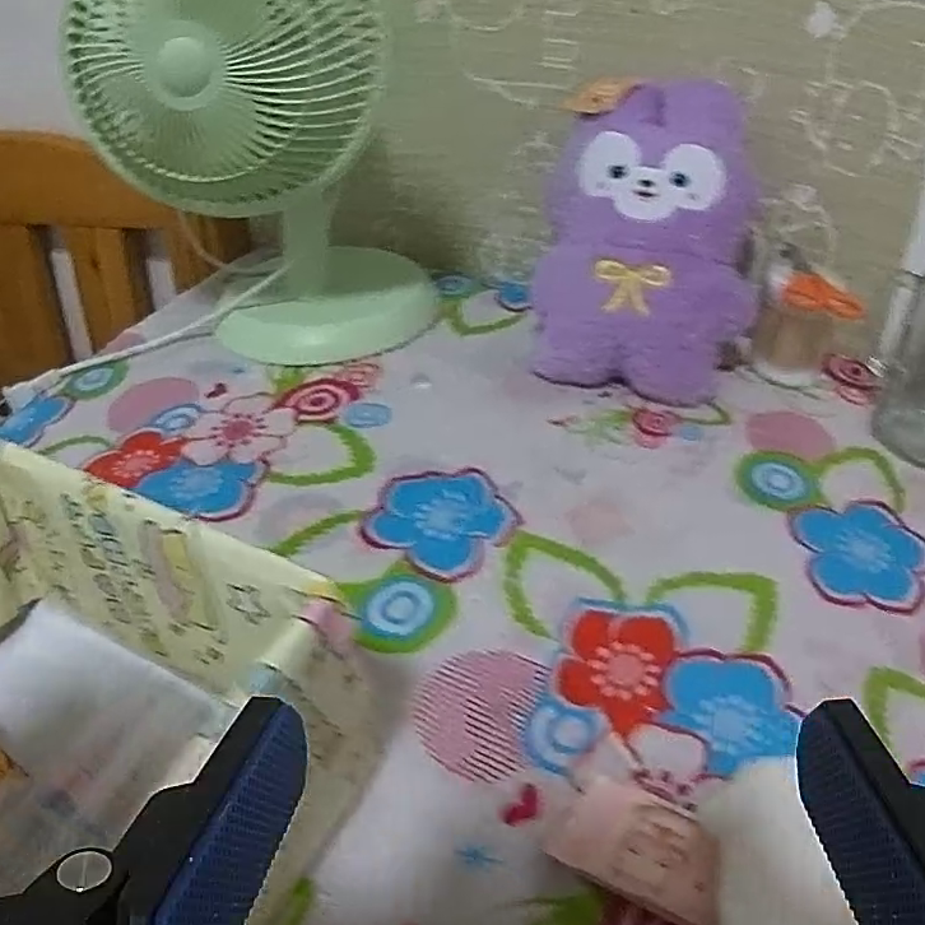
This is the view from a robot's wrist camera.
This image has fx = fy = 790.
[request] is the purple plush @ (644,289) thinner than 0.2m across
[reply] yes
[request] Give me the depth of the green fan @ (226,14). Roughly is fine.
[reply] 0.32m
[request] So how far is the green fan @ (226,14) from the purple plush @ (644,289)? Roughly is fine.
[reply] 0.29m
